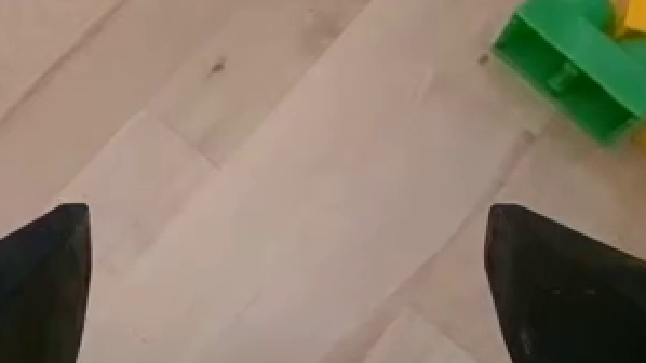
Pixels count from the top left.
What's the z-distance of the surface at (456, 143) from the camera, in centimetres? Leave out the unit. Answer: 31.1
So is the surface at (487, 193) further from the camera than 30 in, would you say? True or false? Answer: false
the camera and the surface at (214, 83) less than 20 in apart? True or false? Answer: true
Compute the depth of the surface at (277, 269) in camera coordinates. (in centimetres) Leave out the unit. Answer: 29.1
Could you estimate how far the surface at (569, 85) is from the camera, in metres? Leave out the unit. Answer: 0.309
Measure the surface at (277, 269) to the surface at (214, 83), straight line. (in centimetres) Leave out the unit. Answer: 8.8
